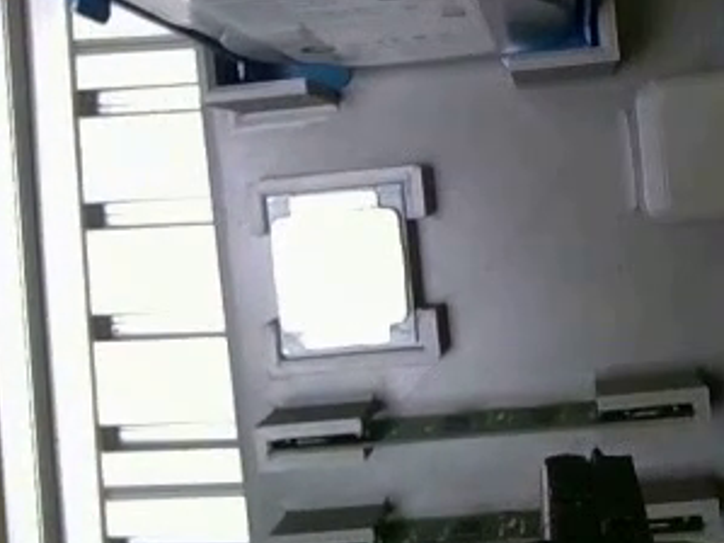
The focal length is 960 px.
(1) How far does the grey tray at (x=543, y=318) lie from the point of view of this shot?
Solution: That's 31.6 centimetres.
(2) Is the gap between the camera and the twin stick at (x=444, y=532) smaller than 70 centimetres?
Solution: yep
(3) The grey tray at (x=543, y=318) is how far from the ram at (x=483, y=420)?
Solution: About 3.9 centimetres apart.
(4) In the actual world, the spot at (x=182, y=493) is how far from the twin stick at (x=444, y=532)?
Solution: Just about 9.8 centimetres.
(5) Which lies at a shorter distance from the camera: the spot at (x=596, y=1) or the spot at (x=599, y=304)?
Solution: The spot at (x=596, y=1).
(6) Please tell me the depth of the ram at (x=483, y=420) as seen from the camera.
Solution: 31.7 centimetres, roughly.
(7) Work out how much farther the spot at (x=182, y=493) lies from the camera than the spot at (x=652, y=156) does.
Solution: 18.4 centimetres farther.
